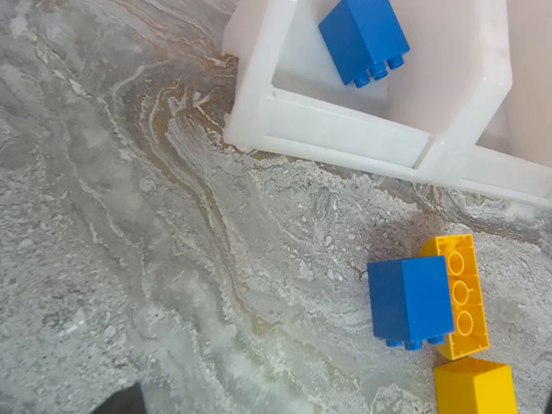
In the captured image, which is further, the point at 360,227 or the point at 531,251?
the point at 531,251

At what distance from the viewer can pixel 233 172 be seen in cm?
21.5

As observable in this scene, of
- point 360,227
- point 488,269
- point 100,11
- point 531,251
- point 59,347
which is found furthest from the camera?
point 531,251

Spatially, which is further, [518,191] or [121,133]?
[518,191]

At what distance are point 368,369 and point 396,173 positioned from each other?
0.10 m

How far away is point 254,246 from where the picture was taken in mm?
214

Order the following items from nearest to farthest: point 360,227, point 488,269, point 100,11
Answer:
point 100,11 → point 360,227 → point 488,269

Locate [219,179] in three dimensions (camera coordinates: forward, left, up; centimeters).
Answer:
(21.1, 2.6, 1.3)

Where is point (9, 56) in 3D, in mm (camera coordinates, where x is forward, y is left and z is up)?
(185, 106, 58)

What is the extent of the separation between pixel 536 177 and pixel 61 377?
0.896 feet

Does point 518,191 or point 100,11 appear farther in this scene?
point 518,191

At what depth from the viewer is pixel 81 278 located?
0.18 m

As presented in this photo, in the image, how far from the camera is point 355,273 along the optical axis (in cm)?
23.4

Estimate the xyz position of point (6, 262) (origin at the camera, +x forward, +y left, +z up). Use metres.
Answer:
(0.177, 0.099, -0.018)

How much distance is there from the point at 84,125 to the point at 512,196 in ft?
0.80

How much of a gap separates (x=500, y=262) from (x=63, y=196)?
269 millimetres

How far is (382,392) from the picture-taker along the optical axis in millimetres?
231

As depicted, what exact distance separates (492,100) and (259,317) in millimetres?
156

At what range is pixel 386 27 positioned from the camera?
0.731 ft

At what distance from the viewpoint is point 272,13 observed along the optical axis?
0.499 ft

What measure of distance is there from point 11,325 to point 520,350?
293 mm

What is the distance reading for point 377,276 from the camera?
229mm

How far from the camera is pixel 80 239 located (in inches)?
7.35
